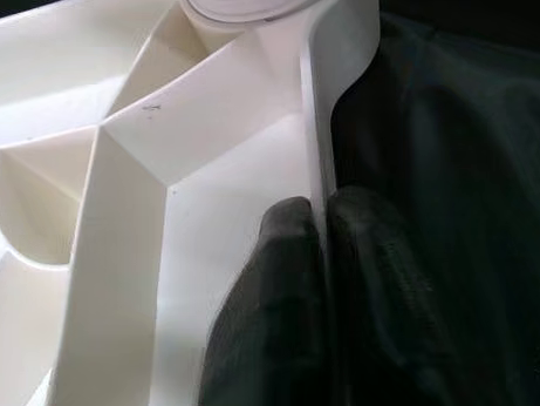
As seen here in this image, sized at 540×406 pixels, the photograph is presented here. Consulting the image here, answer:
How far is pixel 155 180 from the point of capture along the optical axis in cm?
15.4

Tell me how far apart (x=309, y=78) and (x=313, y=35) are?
0.055 feet

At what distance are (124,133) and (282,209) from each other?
0.077 m

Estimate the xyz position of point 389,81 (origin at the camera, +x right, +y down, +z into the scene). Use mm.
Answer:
(38, -39, 149)

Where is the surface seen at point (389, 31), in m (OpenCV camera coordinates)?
(0.035, -0.050, 0.135)

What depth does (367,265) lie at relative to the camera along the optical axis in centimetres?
6.7

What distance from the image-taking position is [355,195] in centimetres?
8.3

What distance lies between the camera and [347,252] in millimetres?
72

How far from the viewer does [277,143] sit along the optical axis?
148 millimetres

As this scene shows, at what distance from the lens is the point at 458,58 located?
131mm

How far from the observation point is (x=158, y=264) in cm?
14.2

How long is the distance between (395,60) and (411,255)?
0.103 m

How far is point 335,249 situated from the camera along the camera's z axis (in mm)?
76

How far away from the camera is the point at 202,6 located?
12.8cm

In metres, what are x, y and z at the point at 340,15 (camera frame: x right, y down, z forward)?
(0.019, -0.052, 0.129)
